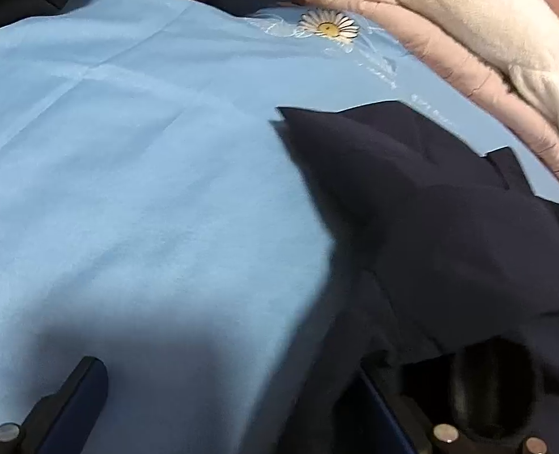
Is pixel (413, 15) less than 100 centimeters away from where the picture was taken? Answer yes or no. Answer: yes
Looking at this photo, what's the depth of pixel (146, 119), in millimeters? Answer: 178 millimeters
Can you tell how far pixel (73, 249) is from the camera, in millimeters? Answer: 121 millimeters
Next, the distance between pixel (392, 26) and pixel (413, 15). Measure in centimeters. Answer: 5.1 centimeters
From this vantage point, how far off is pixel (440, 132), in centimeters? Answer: 27.1 centimeters
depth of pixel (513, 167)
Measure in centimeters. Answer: 30.6 centimeters
